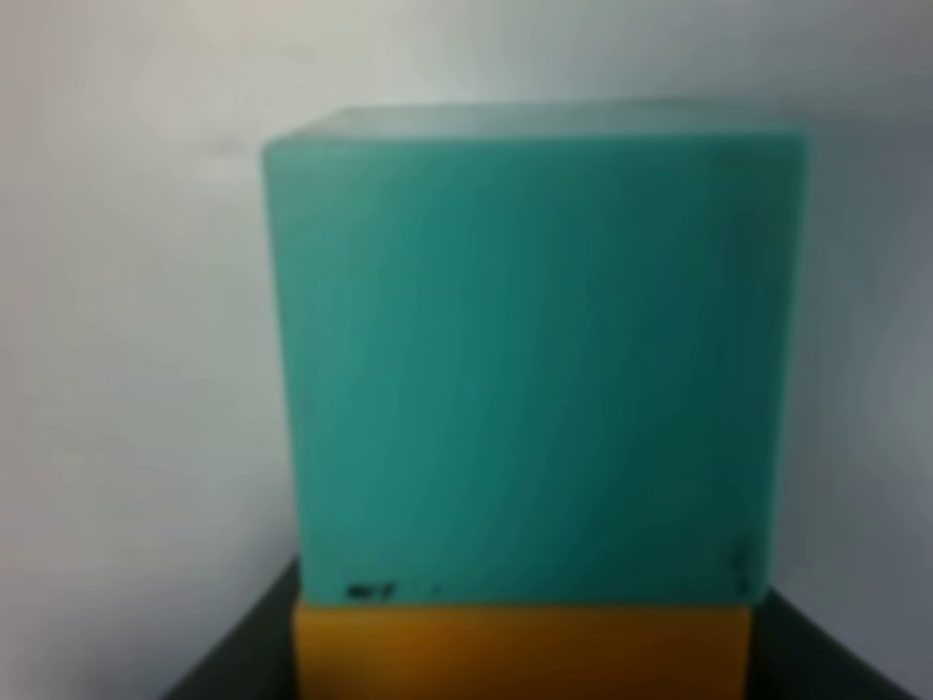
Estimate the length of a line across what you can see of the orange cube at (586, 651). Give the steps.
Real span ≈ 4.9 cm
Endpoints: (295, 651), (748, 651)
Span in the image = 748 - 295 = 453 px
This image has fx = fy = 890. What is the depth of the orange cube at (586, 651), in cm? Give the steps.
Depth = focal length · real span / span in the image = 890 · 4.9 / 453 = 9.6 cm
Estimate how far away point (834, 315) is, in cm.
12.0
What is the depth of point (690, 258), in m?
0.079
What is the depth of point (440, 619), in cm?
9.2
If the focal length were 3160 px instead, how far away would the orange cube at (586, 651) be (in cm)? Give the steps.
Depth = focal length · real span / span in the image = 3160 · 4.9 / 453 = 34.2 cm
